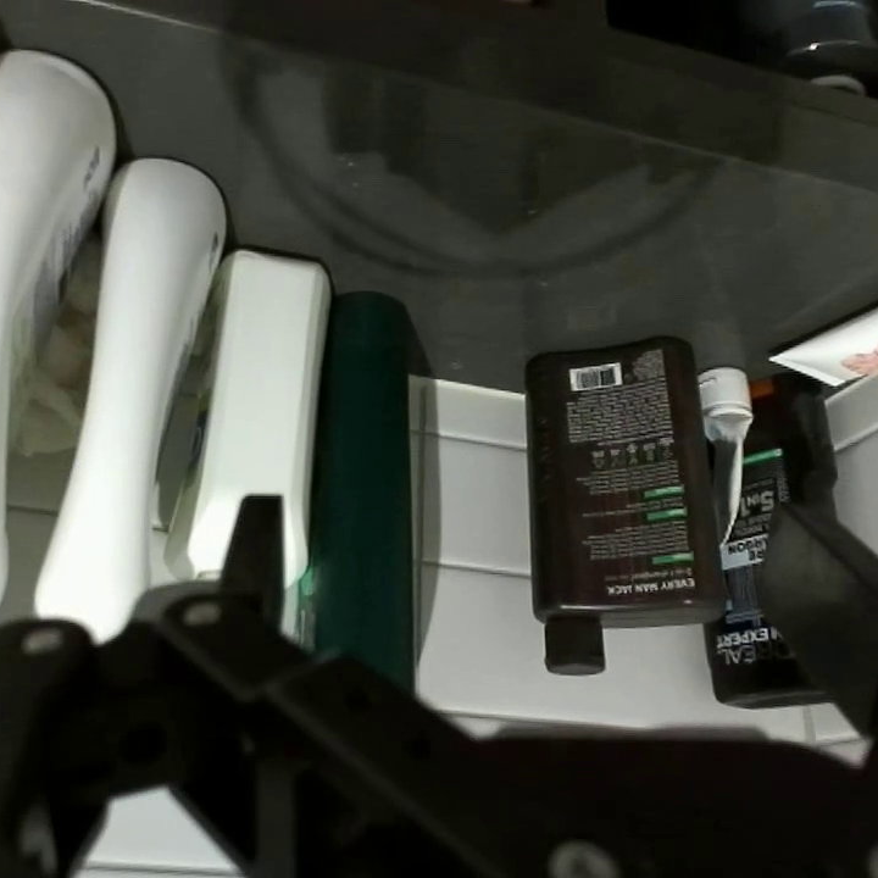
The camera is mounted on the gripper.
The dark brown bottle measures 8.5 cm across.
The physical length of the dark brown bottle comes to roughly 13.8 cm.
